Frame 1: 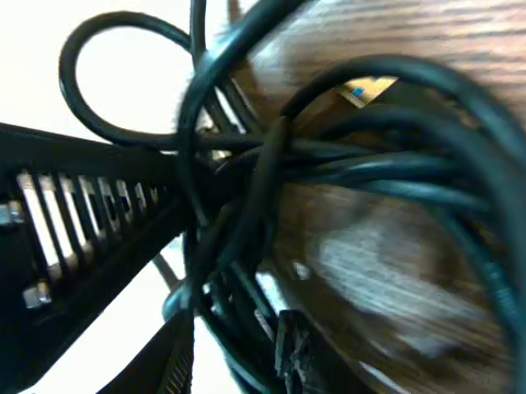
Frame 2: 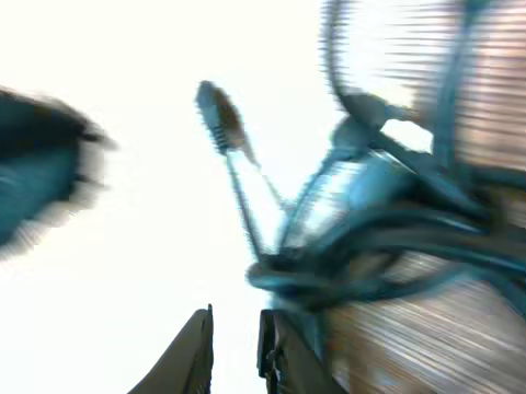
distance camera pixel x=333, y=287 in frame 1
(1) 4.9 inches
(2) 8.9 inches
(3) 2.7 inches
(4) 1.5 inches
1
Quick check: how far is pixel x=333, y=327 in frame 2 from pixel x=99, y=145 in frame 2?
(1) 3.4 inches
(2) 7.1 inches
2
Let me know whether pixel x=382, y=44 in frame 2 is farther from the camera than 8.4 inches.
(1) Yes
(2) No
2
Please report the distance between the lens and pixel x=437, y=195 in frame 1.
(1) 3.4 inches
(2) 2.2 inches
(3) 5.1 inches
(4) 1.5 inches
1
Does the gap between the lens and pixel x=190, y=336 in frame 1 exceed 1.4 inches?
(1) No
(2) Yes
2
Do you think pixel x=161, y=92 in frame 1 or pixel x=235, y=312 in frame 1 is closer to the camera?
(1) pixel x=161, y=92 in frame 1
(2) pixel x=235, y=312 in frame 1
2
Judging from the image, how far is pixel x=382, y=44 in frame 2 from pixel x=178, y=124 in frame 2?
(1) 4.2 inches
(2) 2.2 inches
1
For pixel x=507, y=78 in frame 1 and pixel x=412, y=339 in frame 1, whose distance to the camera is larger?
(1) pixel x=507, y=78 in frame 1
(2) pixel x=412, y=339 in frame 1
2
